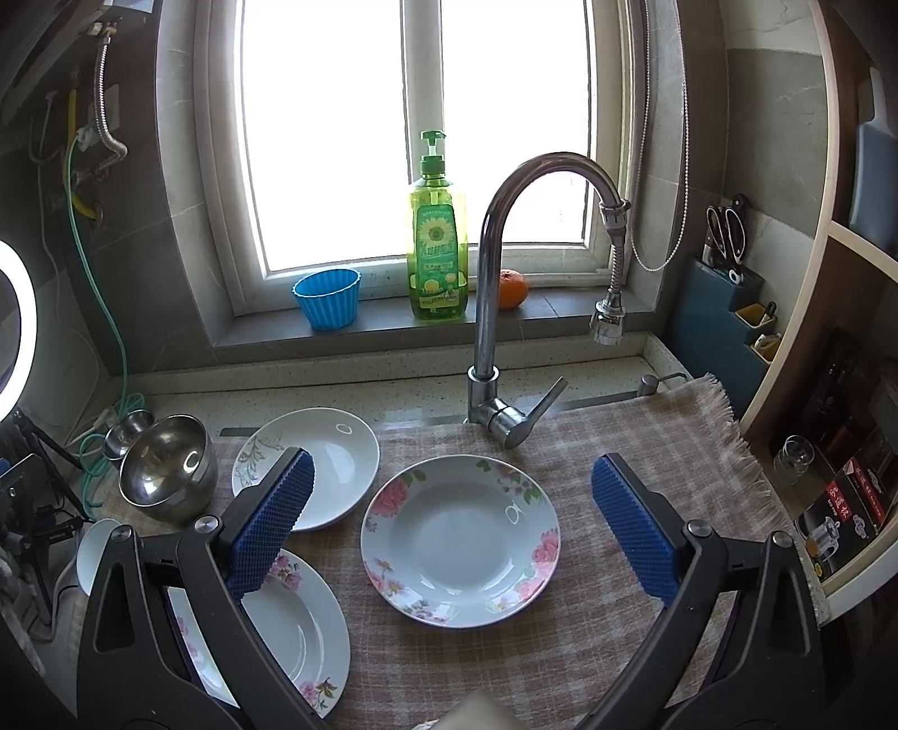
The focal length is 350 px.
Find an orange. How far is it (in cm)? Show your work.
Location: (512, 289)
Endpoints: (513, 309), (514, 270)
Size in the image = sqrt((514 - 513)^2 + (309 - 270)^2) = 39 px
Actual size ≈ 6.3 cm
Distance from the camera = focal length * actual size / size in the image = 350 * 6.3 / 39 = 56.5 cm
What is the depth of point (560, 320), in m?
0.547
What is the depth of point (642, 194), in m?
0.523
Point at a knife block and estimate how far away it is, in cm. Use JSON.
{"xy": [724, 314], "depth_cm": 40.8}
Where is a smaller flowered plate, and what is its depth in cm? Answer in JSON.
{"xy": [461, 539], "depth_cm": 30.3}
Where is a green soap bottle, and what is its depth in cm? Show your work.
Location: (438, 247)
Endpoints: (407, 227), (466, 224)
Size in the image = sqrt((466 - 407)^2 + (227 - 224)^2) = 59 px
Actual size ≈ 8.3 cm
Distance from the camera = focal length * actual size / size in the image = 350 * 8.3 / 59 = 49.2 cm
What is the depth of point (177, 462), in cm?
31.5
